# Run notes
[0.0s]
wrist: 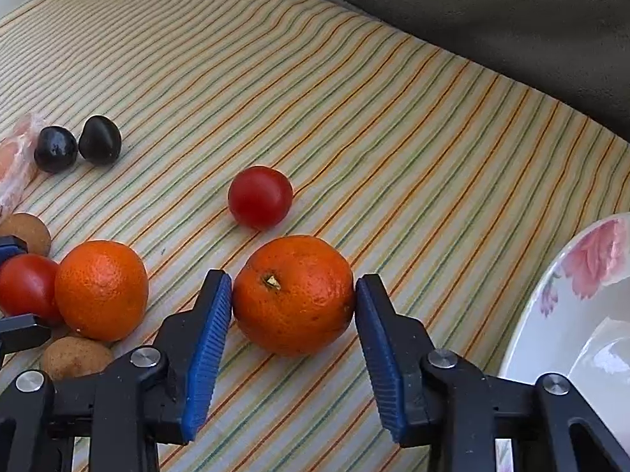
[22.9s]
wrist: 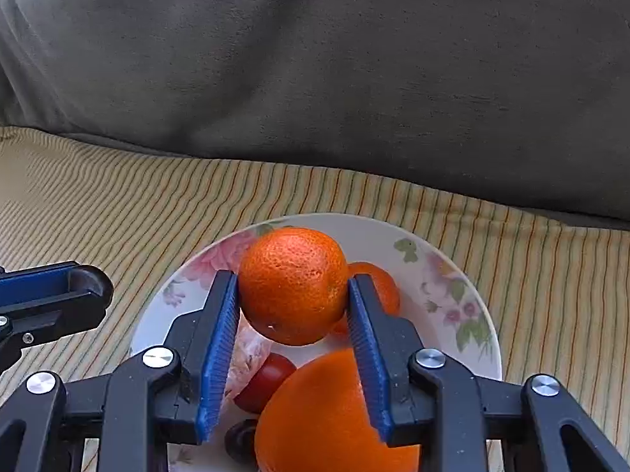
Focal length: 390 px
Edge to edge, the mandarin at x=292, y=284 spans thirty-three millimetres.
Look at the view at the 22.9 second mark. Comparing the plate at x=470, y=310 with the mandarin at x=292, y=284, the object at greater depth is the plate.
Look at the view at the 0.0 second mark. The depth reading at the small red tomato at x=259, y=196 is one hundred forty-seven millimetres.
